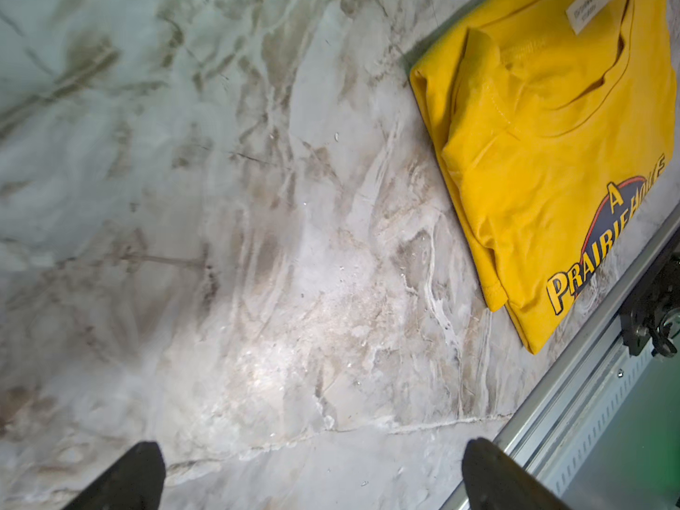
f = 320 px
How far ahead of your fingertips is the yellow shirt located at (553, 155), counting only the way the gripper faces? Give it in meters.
0.183
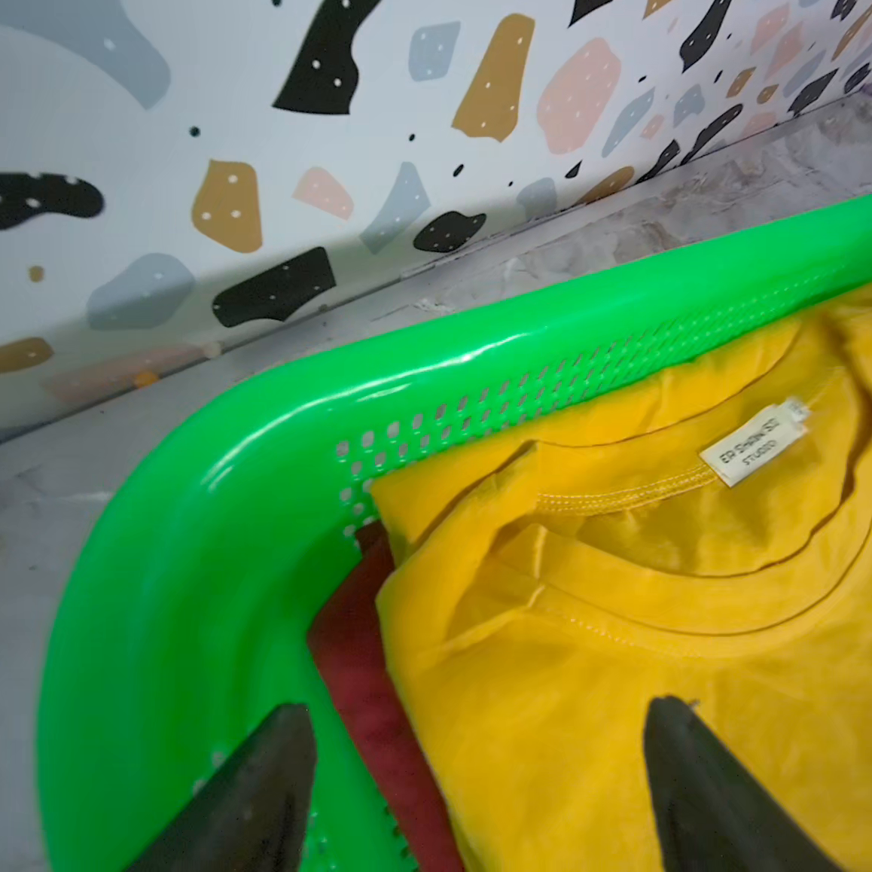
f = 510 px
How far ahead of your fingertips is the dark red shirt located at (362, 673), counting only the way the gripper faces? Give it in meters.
0.041
